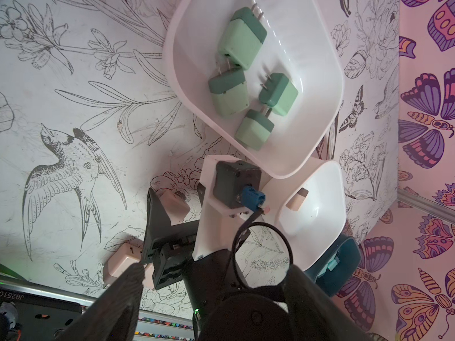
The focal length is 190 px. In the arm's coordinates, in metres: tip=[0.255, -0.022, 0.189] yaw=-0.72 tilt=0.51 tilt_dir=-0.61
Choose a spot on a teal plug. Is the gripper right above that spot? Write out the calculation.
Teal plug: at (242, 39)
Where the gripper would land: (145, 155)
Gap right in the picture: about 0.117 m
Gap up in the picture: about 0.121 m
Picture right, in the arm's axes = (cos(yaw), sin(yaw)) = (cos(-0.72), sin(-0.72)) = (0.752, -0.659)
Picture up, in the arm's axes = (-sin(yaw), cos(yaw)) = (0.659, 0.752)
Move = gap right * picture right + gap up * picture up = 0.117 * (0.752, -0.659) + 0.121 * (0.659, 0.752) = (0.168, 0.014) m
Target = tip + move = (0.255, -0.022) + (0.168, 0.014) = (0.423, -0.008) m
Length of the move = sqrt(0.168^2 + 0.014^2) = 0.169 m
Lined up (within 0.02 m)? 0.169 >= 0.02, so no
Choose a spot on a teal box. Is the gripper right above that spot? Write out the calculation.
Teal box: at (227, 85)
Where the gripper would land: (145, 155)
Gap right in the picture: about 0.098 m
Gap up in the picture: about 0.076 m
Picture right, in the arm's axes = (cos(yaw), sin(yaw)) = (cos(-0.72), sin(-0.72)) = (0.752, -0.659)
Picture up, in the arm's axes = (-sin(yaw), cos(yaw)) = (0.659, 0.752)
Move = gap right * picture right + gap up * picture up = 0.098 * (0.752, -0.659) + 0.076 * (0.659, 0.752) = (0.124, -0.007) m
Target = tip + move = (0.255, -0.022) + (0.124, -0.007) = (0.379, -0.029) m
Length of the move = sqrt(0.124^2 + (-0.007)^2) = 0.124 m
Lined up (within 0.02 m)? 0.124 >= 0.02, so no
